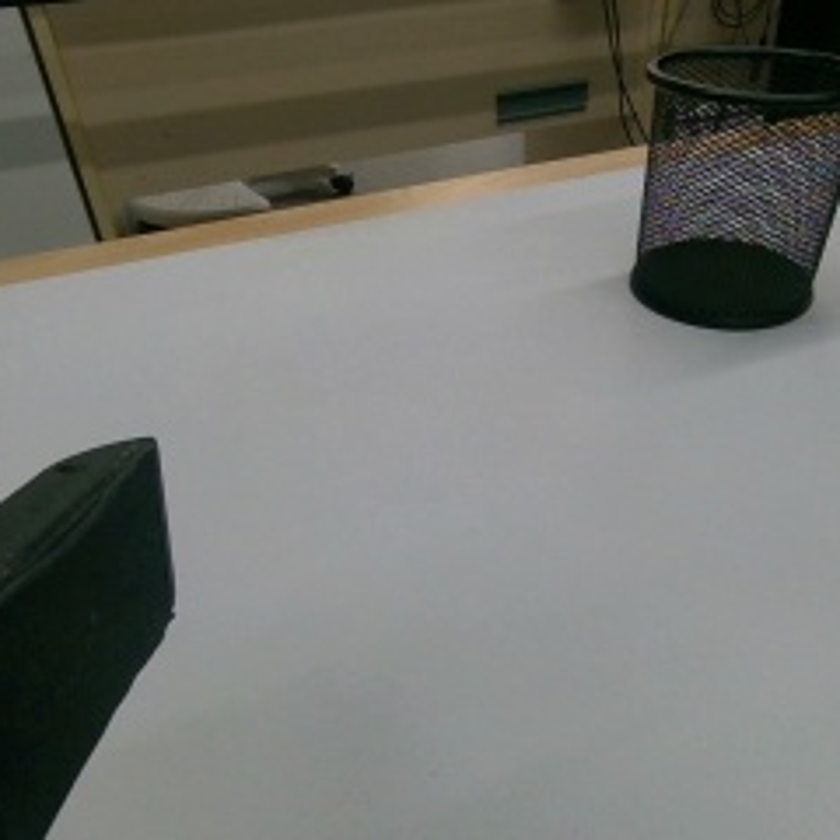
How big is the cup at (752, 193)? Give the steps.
Real size ≈ 12.6 cm
Opposite edges: (741, 326), (765, 47)
Apparent size = sqrt((765 - 741)^2 + (326 - 47)^2) = 280 px
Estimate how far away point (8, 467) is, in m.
0.28
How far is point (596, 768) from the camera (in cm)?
17.5
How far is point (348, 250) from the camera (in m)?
0.42
